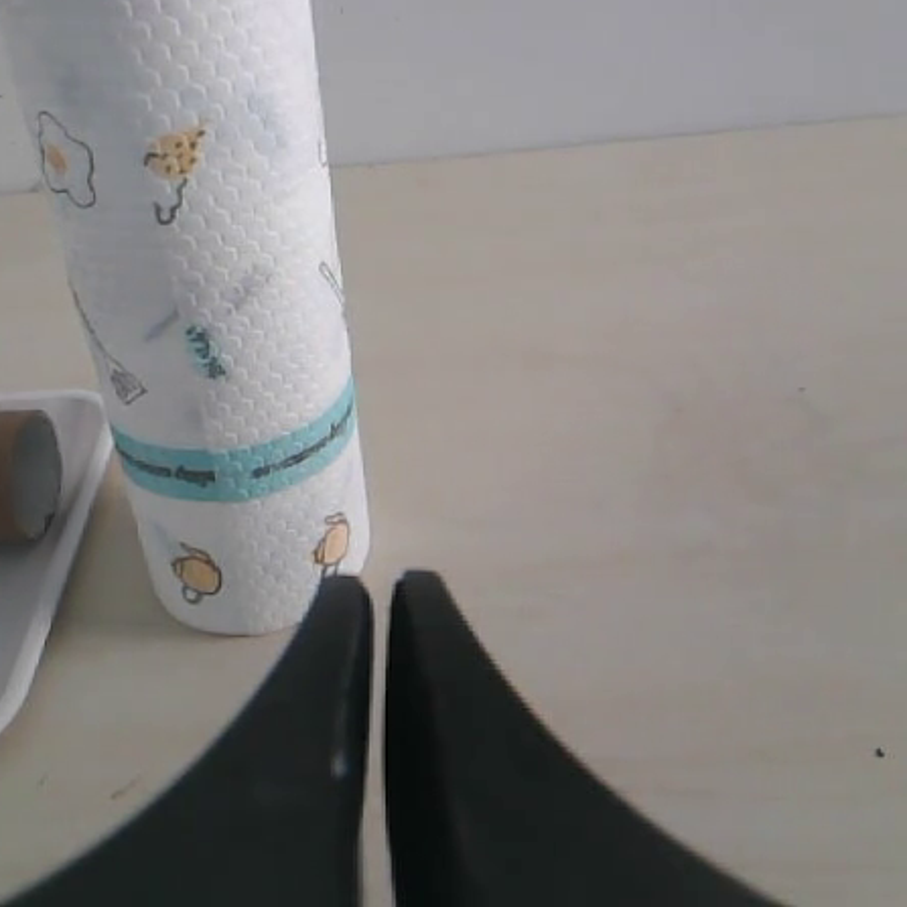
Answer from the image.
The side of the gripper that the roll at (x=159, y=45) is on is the left.
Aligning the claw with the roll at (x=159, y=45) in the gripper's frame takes 2.0 inches left and 2.5 inches up.
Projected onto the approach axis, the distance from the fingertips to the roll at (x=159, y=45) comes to 5.8 inches.
